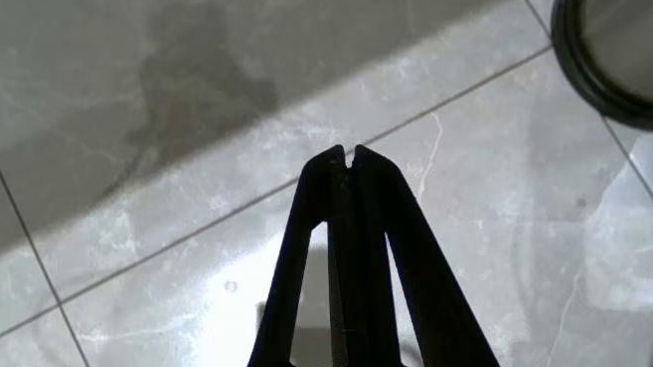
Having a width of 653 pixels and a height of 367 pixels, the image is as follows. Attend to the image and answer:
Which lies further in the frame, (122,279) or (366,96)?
(366,96)

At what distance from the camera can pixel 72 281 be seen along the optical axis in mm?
657

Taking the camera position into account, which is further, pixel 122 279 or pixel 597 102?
pixel 597 102

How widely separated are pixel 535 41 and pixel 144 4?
0.442 metres

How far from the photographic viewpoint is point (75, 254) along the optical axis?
0.663 meters

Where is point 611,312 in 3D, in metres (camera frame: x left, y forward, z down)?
(-0.295, 0.681, 0.135)

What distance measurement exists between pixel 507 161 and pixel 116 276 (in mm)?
433

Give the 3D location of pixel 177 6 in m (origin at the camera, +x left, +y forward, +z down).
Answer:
(0.169, 0.732, -0.200)

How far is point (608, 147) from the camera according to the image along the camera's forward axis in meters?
0.721

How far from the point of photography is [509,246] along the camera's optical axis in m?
0.691

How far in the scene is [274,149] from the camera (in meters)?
0.701

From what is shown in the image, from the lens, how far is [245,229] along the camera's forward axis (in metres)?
0.681

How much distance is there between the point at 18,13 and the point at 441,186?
509 mm

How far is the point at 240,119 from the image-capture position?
0.707 meters

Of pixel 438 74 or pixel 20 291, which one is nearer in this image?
pixel 20 291

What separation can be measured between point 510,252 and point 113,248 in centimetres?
41.6

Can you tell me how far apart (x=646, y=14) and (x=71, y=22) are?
59.3 centimetres

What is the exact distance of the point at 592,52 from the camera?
2.344ft

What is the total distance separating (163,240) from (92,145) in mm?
130

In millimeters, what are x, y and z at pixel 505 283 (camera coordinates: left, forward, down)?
(-186, 682, 105)

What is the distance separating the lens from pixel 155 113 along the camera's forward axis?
703 millimetres
